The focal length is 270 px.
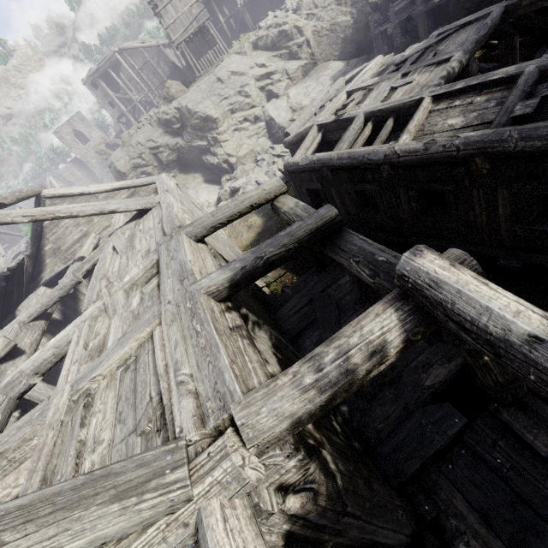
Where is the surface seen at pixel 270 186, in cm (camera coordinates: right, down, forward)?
(-8, -190, 594)

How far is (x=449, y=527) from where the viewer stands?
3355mm

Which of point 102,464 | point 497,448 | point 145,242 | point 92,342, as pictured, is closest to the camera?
point 102,464

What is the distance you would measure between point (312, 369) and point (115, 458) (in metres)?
2.39

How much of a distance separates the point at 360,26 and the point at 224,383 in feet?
92.5

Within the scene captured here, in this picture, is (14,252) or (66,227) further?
(14,252)

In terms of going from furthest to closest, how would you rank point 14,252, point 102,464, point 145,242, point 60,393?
point 14,252 > point 145,242 > point 60,393 > point 102,464

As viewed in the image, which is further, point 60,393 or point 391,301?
point 60,393

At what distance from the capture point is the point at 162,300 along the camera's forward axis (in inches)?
162

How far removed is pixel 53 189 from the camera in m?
12.1

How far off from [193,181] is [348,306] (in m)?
19.1

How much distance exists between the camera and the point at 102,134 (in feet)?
169

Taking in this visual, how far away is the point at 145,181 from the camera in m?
13.0

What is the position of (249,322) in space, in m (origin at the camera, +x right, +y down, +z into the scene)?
(-0.39, 0.77, 4.36)

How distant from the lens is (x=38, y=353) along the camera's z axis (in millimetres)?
5660

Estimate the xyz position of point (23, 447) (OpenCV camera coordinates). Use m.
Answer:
(-3.68, 2.55, 4.02)

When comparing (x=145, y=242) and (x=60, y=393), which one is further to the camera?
(x=145, y=242)

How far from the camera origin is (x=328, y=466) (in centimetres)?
253

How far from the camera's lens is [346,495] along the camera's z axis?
2.57 m

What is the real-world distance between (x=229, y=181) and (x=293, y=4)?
593 inches

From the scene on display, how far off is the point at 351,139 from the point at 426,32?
11534 mm

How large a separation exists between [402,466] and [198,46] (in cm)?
4119

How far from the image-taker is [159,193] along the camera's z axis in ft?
31.9
